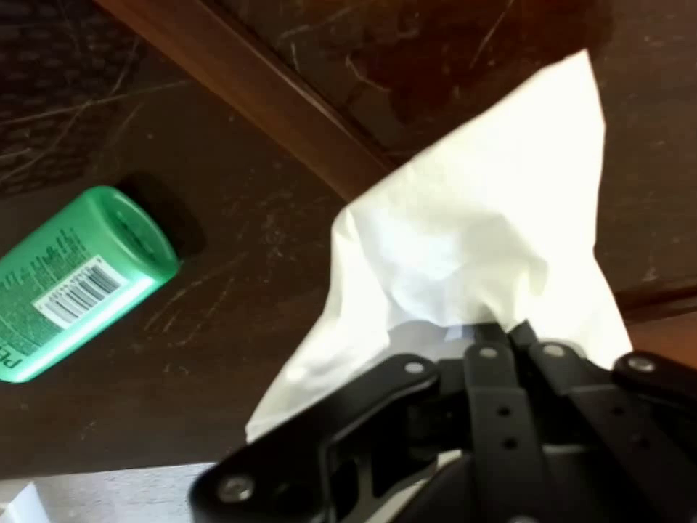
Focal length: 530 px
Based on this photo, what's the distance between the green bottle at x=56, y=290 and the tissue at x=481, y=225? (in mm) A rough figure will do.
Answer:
Roughly 138 mm in a straight line.
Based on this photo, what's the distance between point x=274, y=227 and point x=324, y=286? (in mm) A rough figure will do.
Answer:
Roughly 28 mm in a straight line.
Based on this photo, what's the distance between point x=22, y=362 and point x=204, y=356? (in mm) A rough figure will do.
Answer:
Roughly 59 mm in a straight line.
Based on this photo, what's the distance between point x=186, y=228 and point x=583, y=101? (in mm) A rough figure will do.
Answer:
Roughly 136 mm in a straight line.
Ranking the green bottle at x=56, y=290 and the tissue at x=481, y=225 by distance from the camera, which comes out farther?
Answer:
I think the green bottle.
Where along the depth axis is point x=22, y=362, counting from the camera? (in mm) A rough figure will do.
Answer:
The depth is 195 mm.
